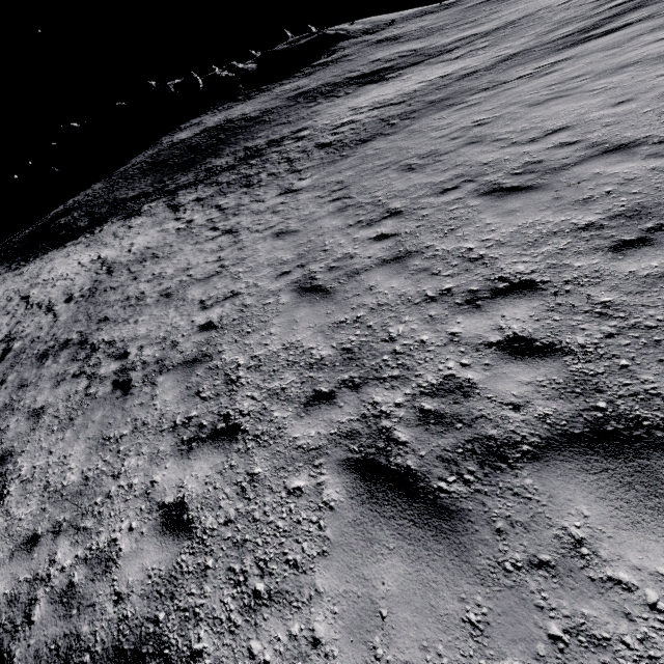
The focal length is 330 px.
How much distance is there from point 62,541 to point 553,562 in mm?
5124

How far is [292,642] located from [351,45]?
6969cm

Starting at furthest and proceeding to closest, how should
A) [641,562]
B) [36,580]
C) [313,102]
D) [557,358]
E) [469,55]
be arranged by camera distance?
[313,102] → [469,55] → [36,580] → [557,358] → [641,562]

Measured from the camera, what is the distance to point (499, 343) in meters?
3.60

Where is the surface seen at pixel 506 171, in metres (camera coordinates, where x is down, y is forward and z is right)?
(-3.31, 6.86, 3.61)

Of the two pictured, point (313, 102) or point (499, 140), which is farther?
point (313, 102)

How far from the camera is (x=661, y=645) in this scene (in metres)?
1.72

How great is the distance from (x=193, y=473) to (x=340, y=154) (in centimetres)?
1508

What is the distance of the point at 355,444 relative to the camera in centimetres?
338

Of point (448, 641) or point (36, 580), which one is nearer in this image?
point (448, 641)

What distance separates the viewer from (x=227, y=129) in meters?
34.9

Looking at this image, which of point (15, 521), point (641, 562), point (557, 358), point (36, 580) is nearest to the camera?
point (641, 562)

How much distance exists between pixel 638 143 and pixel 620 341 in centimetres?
484

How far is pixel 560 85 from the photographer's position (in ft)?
33.0

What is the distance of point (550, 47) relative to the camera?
1542 centimetres

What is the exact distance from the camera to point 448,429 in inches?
122

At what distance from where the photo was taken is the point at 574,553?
2.12 m

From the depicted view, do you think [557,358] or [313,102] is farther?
[313,102]

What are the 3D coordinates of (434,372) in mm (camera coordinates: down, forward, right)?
(452, 3664, 1128)

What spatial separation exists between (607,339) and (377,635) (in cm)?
315

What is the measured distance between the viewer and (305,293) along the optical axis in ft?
20.8

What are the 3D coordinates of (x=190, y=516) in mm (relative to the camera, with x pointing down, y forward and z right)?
(1955, 3525, -1504)

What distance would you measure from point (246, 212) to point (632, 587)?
14.9m
